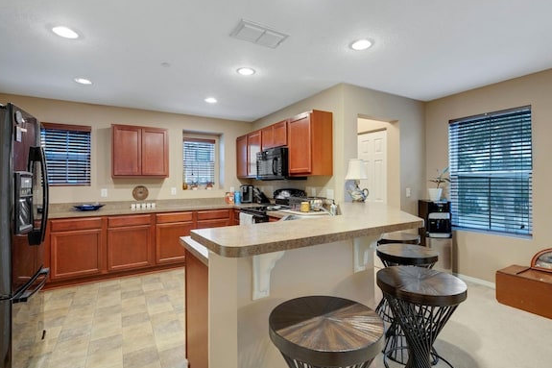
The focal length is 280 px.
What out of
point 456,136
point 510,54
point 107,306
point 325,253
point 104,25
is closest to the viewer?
point 325,253

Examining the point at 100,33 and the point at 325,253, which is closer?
the point at 325,253

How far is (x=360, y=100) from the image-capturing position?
137 inches

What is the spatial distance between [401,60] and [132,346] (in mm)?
3454

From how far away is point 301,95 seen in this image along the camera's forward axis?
3860 mm

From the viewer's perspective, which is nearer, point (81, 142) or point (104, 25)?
point (104, 25)

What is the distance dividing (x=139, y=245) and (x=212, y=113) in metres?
2.42

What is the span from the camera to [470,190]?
3.68 metres

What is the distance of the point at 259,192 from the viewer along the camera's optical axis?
5.28m

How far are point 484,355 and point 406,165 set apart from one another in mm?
2444

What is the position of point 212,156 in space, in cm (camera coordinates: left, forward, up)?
(121, 547, 54)

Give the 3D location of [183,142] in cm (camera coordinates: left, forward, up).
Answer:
(165, 512, 74)

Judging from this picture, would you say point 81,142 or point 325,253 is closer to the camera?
point 325,253

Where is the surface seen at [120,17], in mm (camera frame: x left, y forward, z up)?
(1117, 2047, 1196)

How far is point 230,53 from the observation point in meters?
2.60

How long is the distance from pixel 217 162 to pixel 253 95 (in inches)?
77.9

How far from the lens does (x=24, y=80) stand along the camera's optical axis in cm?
328

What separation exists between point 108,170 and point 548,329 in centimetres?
552

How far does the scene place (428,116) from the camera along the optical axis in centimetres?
411

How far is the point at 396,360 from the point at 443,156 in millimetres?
2937

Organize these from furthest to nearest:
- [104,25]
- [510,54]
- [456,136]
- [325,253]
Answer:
[456,136] > [510,54] > [104,25] > [325,253]

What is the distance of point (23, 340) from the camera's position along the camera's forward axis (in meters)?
1.91

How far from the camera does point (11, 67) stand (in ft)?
9.62
